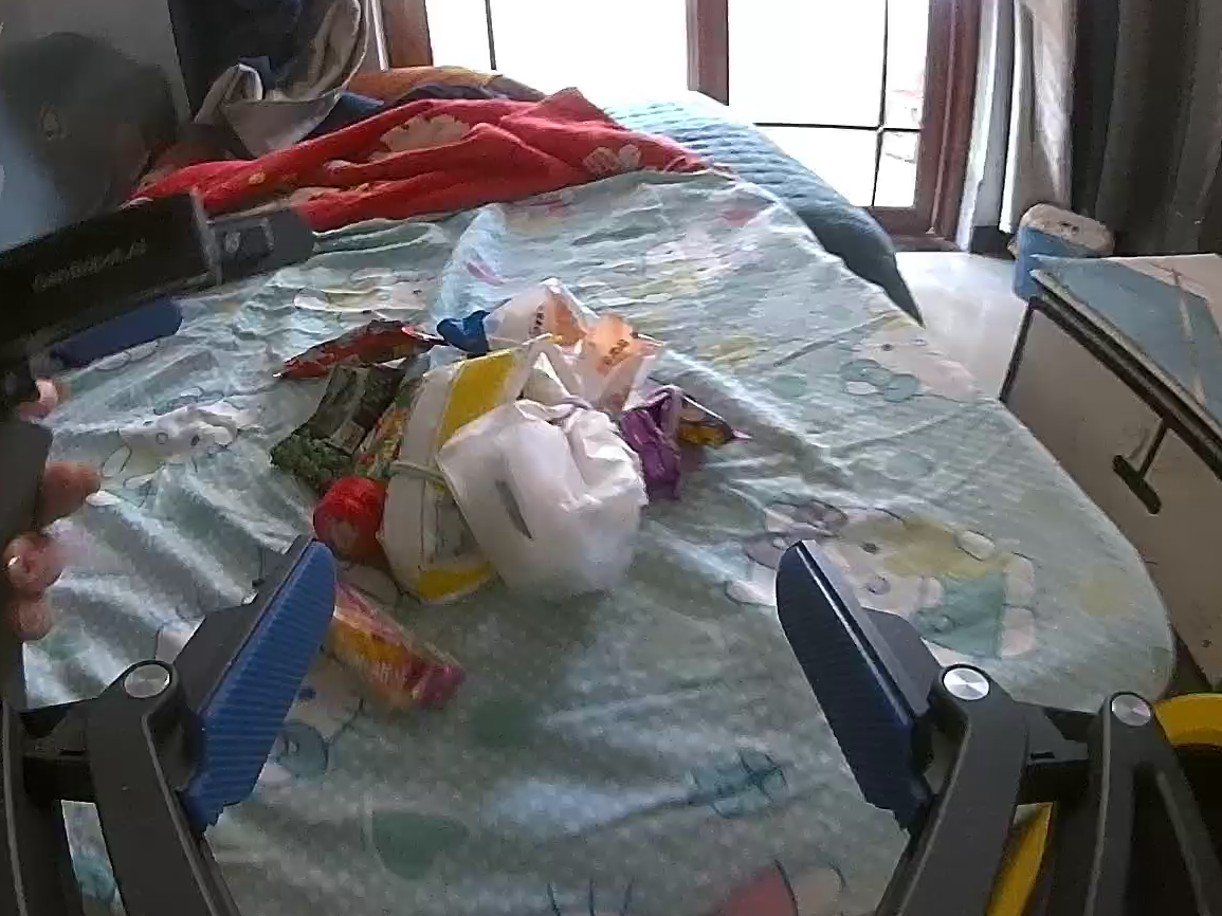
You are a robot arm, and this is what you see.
What's the 3D distance the knotted white plastic bag at 547,488 to the pale patterned sheet at 635,812 (millimetres)? Just the number.
103
Judging by the image, how wide do you think the knotted white plastic bag at 547,488 is (millimetres)? Just the number.
59
